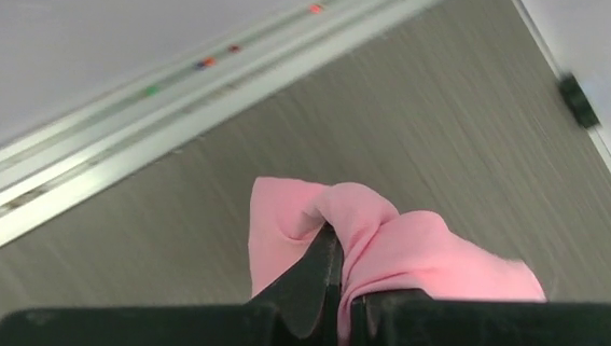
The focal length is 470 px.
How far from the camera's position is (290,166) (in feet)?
1.50

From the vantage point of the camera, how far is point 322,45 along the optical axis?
1.609 ft

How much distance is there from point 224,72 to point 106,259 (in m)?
0.20

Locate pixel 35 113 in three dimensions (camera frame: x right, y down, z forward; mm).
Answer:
(-227, -50, 416)

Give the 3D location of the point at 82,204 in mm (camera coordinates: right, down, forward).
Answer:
(-184, 26, 407)

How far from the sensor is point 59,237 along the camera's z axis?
39.7cm

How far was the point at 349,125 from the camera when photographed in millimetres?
477

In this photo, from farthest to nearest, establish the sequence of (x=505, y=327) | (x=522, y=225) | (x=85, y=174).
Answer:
1. (x=522, y=225)
2. (x=85, y=174)
3. (x=505, y=327)

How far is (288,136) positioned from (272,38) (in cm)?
11.3

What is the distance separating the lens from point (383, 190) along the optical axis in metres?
0.48

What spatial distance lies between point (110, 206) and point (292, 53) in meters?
0.23

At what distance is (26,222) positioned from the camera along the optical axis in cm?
39.9

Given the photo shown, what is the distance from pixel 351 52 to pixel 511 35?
21.7 cm

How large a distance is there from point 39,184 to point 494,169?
0.45 m

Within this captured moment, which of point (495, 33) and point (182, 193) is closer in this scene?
point (182, 193)

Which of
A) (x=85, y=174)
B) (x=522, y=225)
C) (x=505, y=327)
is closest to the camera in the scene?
(x=505, y=327)

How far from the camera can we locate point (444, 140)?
0.50m

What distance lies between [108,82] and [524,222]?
18.10 inches

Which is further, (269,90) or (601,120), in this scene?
(601,120)

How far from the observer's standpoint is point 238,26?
484mm

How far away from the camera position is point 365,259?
0.11 metres

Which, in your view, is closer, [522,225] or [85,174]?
[85,174]

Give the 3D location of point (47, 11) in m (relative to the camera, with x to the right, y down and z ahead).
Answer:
(-0.148, -0.094, 0.285)
